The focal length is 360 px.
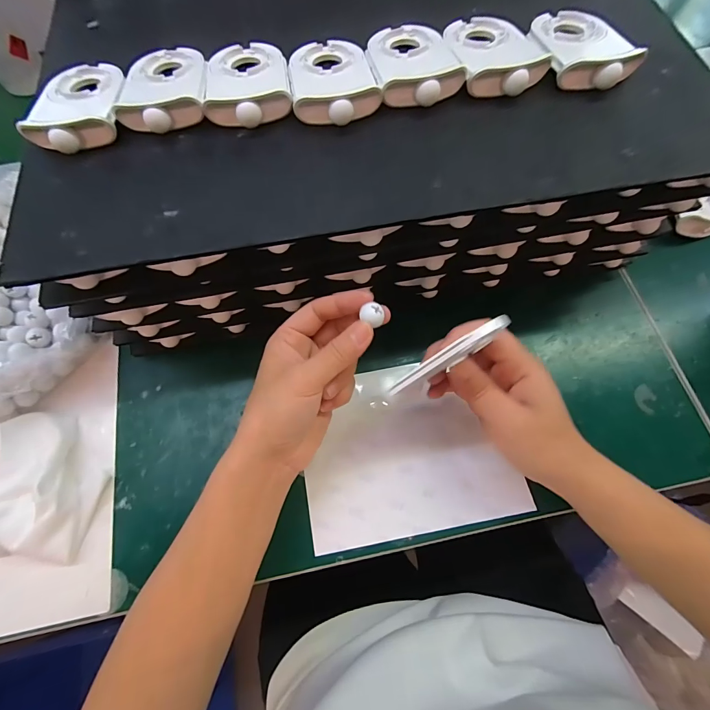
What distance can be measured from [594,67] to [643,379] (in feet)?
0.806

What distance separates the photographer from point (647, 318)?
34.1 centimetres

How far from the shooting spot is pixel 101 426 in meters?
0.313

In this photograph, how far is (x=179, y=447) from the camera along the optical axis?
0.307m

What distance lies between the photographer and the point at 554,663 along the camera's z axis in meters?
0.314

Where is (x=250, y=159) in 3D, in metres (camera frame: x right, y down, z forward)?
(-0.070, -0.130, 0.242)

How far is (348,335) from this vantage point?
236 mm

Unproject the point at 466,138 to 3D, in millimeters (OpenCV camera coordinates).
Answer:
(74, -142, 240)

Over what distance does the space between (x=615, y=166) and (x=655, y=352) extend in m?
0.187

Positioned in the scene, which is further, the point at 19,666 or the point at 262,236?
the point at 19,666

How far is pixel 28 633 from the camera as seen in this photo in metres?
0.297

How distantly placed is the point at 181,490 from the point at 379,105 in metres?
0.325

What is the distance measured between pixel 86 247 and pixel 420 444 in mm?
268

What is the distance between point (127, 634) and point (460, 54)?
1.453 feet

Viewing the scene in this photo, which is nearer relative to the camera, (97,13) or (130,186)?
(130,186)

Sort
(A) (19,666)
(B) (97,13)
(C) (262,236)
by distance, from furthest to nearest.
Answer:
(A) (19,666)
(B) (97,13)
(C) (262,236)

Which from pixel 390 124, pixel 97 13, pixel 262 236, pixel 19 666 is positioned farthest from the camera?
pixel 19 666

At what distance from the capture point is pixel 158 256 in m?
0.214

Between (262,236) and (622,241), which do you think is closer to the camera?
(262,236)

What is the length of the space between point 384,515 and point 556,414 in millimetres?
147

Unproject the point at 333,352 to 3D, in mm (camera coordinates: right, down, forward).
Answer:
(-13, -2, 231)

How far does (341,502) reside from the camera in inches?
11.43

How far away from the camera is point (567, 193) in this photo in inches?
8.80
